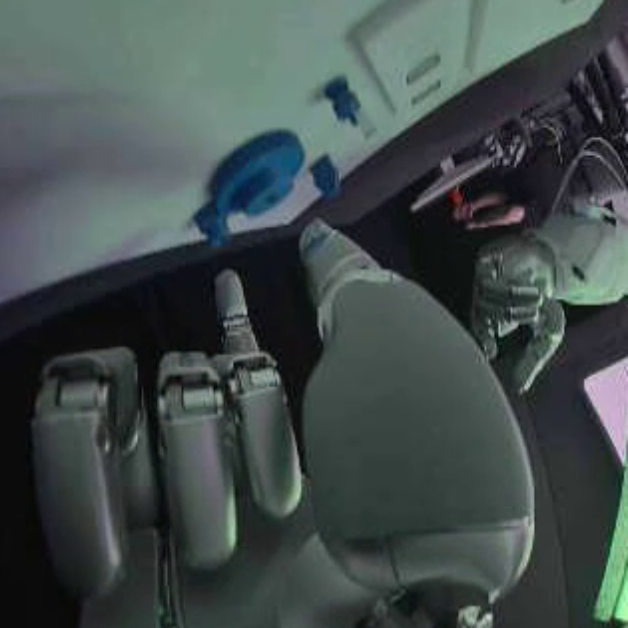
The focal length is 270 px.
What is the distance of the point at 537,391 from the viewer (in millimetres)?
1676

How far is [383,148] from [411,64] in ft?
0.47

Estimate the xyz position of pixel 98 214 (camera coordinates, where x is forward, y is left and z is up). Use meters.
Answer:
(0.097, 0.100, 0.038)

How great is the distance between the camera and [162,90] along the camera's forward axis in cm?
6.9

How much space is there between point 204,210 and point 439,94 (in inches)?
7.76

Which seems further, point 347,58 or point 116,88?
point 347,58

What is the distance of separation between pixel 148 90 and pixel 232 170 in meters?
0.07

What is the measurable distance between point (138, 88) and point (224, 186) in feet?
0.24

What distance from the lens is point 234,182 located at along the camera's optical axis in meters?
0.14

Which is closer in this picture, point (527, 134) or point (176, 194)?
point (176, 194)

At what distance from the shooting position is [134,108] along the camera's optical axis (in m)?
0.07

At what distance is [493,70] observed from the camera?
0.576 feet

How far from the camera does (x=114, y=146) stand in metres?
0.07

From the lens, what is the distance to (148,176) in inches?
4.02

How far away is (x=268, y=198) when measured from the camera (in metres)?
0.16

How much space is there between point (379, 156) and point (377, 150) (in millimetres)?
30

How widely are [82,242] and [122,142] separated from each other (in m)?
0.06

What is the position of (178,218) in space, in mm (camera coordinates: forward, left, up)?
(154, 86, 50)

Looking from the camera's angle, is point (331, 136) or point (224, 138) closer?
point (224, 138)

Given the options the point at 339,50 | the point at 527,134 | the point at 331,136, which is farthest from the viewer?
the point at 527,134

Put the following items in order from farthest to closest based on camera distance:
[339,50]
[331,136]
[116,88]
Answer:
[331,136] > [339,50] > [116,88]

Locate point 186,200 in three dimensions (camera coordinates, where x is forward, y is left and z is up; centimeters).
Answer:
(14.1, 7.4, 5.4)

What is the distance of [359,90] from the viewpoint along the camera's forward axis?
5.40 inches
